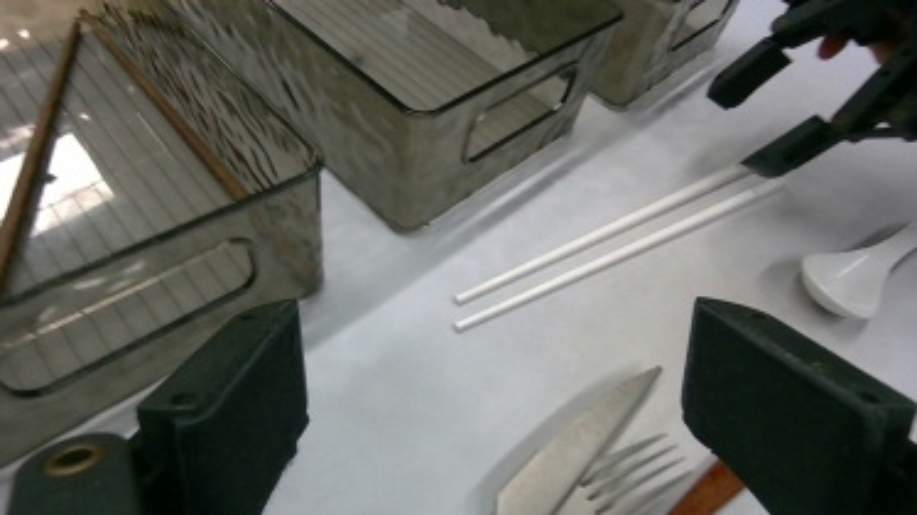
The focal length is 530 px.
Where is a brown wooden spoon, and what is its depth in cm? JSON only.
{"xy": [719, 484], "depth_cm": 21.7}
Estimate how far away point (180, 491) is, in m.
0.065
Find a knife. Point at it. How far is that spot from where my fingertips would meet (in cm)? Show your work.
Where the fingertips would meet: pixel (498, 327), depth ≈ 11.4 cm
Knife: pixel (530, 496), depth ≈ 20.2 cm
Forward = object depth - fingertip depth = 20.2 - 11.4 = 8.8 cm
Right of the fingertips ≈ 2.0 cm
Down from the fingertips ≈ 7.0 cm
Straight-line distance = √(forward² + right² + down²) = √(8.8² + 2.0² + 7.0²) = 11.4 cm
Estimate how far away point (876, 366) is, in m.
0.272
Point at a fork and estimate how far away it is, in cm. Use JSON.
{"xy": [606, 499], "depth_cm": 21.2}
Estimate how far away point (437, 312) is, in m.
0.250
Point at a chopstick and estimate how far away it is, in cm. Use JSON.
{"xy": [741, 199], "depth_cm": 32.7}
